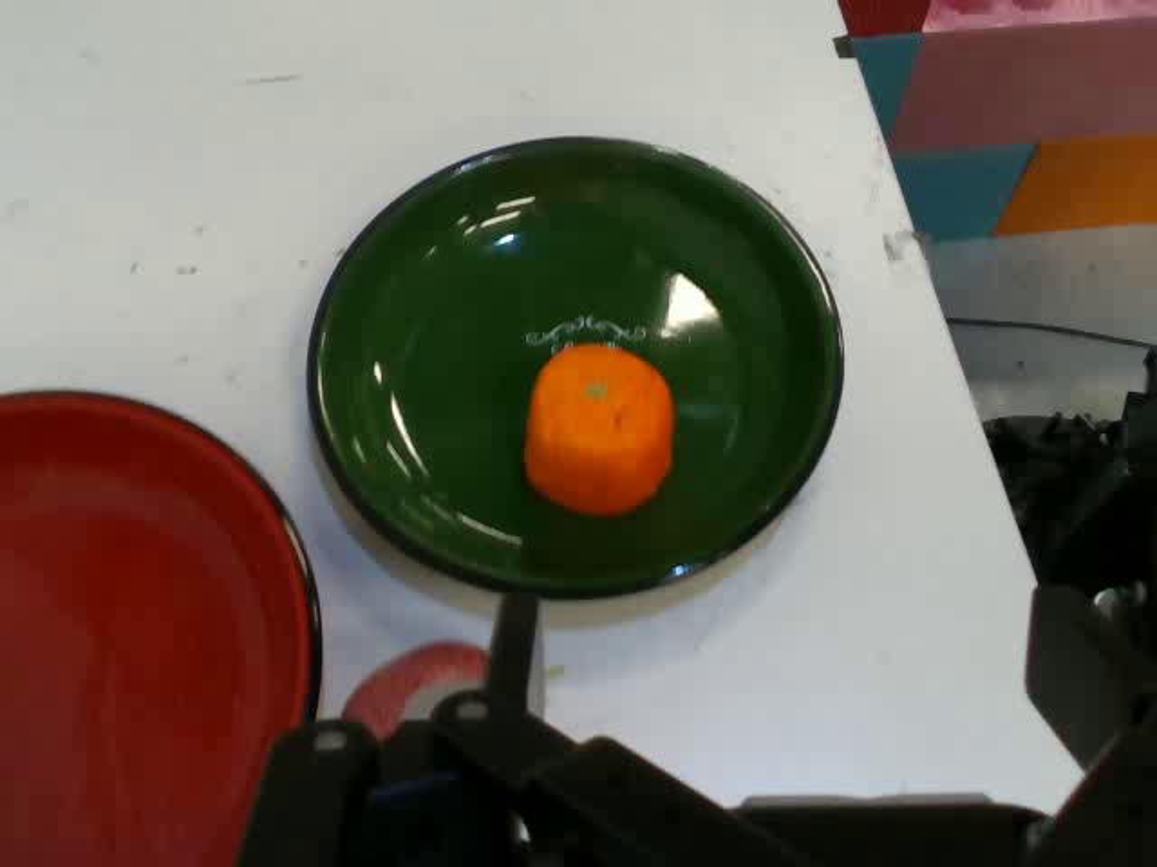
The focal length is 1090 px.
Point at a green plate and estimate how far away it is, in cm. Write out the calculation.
Pixel: (416, 360)
Endpoints: (310, 368), (841, 368)
Apparent size = 841 - 310 = 531 px
Real size ≈ 21.9 cm
Distance = focal length · real size / apparent size = 1090 · 21.9 / 531 = 45.0 cm
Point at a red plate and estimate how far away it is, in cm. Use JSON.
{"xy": [129, 615], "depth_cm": 43.5}
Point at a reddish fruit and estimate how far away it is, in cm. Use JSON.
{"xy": [413, 681], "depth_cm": 37.2}
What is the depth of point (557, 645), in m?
0.428
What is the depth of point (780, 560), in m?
0.441
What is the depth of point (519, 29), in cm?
59.1
